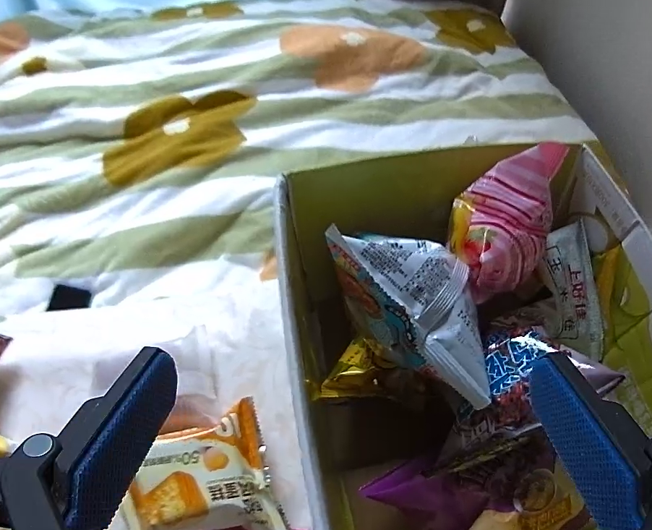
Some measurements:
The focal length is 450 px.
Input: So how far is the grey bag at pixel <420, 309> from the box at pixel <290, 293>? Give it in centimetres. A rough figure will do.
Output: Close to 7 centimetres.
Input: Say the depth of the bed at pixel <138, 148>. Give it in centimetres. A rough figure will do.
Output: Looks like 72 centimetres.
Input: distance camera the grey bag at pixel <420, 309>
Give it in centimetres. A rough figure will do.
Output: Approximately 22 centimetres.
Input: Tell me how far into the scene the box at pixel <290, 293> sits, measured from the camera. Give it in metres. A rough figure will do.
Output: Estimated at 0.25 metres.
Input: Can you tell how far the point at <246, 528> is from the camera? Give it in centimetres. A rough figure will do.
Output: I'd say 26 centimetres.
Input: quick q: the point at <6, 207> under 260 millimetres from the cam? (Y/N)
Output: N
